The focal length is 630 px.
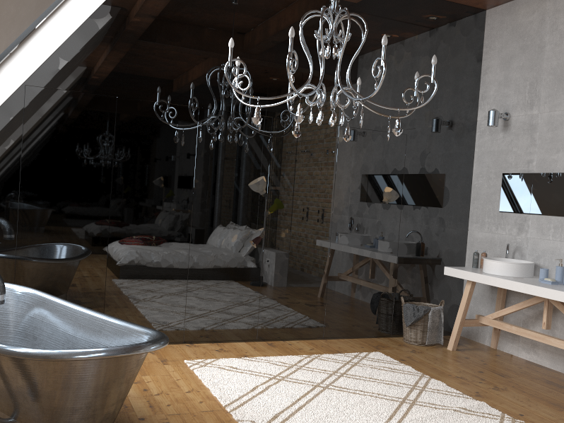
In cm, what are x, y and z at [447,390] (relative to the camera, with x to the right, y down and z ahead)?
(119, 129, 444)

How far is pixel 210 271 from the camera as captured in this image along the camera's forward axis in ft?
17.8

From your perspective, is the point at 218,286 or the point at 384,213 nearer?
the point at 218,286

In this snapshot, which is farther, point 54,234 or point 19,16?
point 54,234

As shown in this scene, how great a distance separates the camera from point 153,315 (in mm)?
5241

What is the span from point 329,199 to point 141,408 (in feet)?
8.97

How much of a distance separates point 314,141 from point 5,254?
2.72m

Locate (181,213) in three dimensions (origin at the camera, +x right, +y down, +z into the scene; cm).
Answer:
(-84, 2, 529)

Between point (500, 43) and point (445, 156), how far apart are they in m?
1.23

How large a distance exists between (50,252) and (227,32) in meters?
2.30

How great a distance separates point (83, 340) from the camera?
12.1ft

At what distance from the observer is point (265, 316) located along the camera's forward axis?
18.4ft

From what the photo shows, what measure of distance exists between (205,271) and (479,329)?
9.24ft

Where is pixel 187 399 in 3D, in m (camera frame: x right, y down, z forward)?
(-0.59, 1.18, 3.95)

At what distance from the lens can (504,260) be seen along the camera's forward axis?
18.7 feet

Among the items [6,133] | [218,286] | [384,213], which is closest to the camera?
[6,133]

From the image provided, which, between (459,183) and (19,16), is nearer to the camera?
(19,16)

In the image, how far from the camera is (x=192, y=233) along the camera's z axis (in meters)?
5.33

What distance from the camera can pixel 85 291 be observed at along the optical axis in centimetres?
503

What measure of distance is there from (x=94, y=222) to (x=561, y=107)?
159 inches

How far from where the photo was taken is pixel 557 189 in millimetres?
5331

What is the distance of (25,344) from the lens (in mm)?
3927

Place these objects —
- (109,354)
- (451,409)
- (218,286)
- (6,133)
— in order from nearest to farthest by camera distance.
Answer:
(109,354) < (451,409) < (6,133) < (218,286)
